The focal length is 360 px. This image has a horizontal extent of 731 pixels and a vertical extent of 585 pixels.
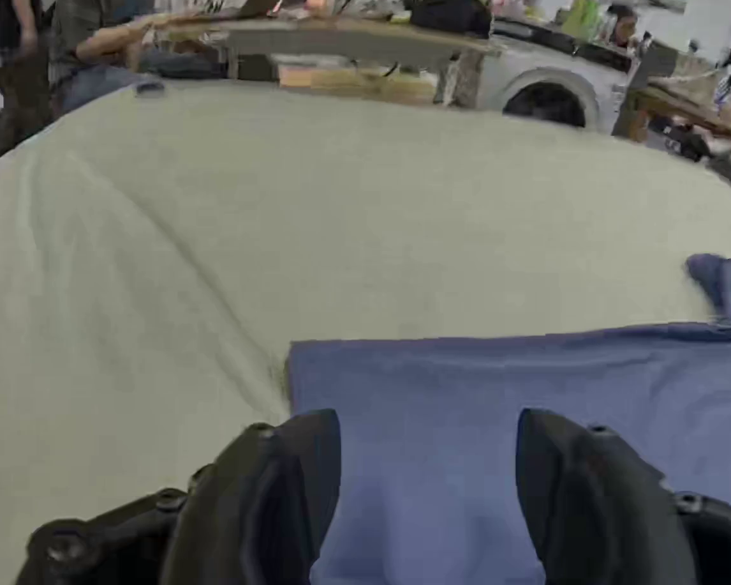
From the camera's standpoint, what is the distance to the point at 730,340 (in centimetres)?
26.8

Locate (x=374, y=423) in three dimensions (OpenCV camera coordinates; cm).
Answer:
(0.4, 8.3, 22.3)

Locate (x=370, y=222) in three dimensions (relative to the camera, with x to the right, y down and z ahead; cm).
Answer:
(0.5, -7.6, 39.0)

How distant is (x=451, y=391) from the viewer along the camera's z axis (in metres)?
0.241

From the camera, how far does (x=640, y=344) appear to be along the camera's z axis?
0.269m

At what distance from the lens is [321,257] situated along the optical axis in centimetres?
34.0

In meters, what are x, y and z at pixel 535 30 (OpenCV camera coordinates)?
(0.539, -0.865, 0.897)

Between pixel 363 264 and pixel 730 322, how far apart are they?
443mm

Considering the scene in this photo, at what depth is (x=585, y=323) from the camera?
11.71 inches

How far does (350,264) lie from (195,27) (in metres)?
0.956

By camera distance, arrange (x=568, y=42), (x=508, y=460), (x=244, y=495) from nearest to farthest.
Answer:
(x=244, y=495) → (x=508, y=460) → (x=568, y=42)

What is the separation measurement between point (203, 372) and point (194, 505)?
0.185 metres

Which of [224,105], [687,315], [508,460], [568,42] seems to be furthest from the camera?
[568,42]

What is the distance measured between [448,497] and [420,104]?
88.2 centimetres

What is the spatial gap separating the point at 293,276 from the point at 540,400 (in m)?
0.225

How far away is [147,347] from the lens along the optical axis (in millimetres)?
249

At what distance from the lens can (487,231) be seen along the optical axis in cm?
39.8

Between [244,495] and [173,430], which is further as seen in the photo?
[173,430]

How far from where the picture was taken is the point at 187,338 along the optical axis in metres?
0.260

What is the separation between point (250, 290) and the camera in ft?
0.989

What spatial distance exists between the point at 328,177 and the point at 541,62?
3.375 feet

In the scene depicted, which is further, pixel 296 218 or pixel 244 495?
pixel 296 218
